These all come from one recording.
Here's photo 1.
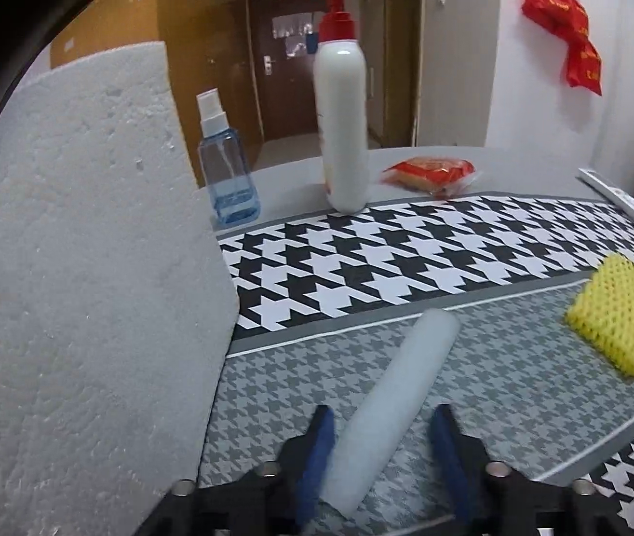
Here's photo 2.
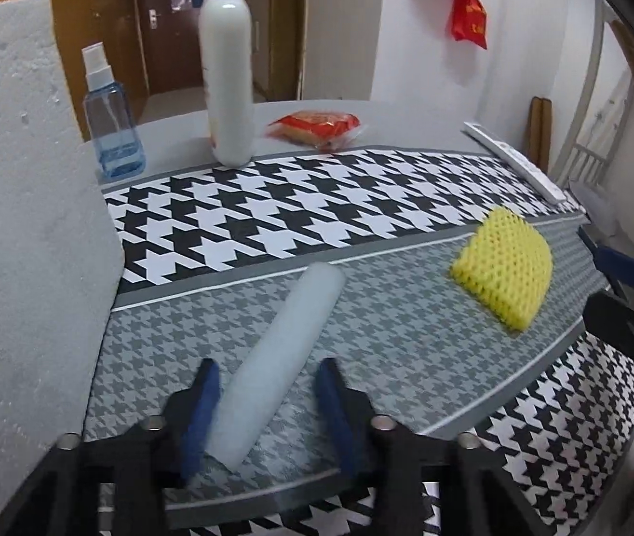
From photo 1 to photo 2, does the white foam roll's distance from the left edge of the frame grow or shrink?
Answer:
shrink
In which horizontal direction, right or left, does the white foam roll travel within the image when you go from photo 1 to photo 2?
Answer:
left
